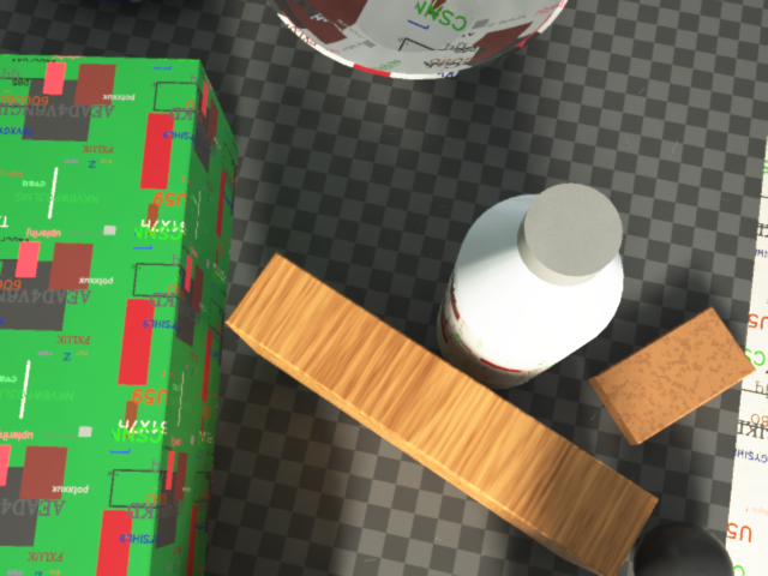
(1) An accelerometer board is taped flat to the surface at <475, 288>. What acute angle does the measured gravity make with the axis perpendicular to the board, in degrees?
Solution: 62
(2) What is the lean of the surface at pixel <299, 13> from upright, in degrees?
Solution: 38
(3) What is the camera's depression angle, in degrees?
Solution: 76
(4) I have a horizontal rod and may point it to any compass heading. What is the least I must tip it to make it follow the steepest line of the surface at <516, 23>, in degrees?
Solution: 50
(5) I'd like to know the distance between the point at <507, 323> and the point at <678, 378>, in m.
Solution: 0.15
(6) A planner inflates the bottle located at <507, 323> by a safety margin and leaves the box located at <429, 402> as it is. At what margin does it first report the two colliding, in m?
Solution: 0.01
